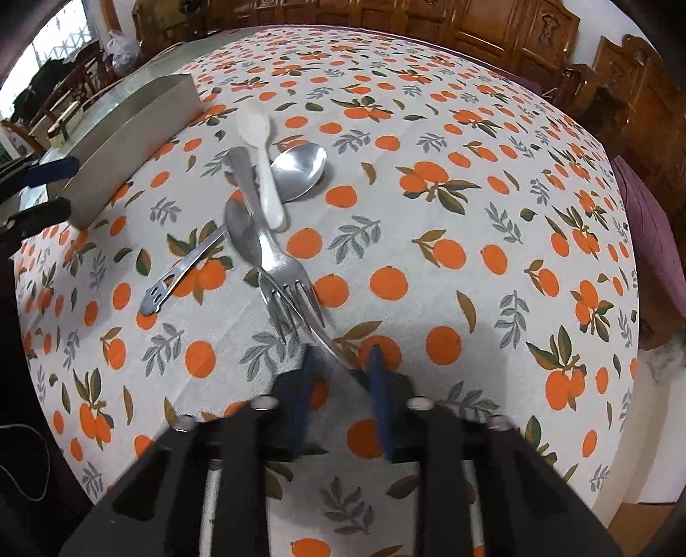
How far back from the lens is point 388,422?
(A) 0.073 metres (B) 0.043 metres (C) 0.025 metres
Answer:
A
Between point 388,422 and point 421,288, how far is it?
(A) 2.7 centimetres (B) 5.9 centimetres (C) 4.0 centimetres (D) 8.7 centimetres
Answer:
D
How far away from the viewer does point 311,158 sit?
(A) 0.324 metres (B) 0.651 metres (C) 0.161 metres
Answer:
C
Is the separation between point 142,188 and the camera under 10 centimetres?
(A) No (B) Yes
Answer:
A
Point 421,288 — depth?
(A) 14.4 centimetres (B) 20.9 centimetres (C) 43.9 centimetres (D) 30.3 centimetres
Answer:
A
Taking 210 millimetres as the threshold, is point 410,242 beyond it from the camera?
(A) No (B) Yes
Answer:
A
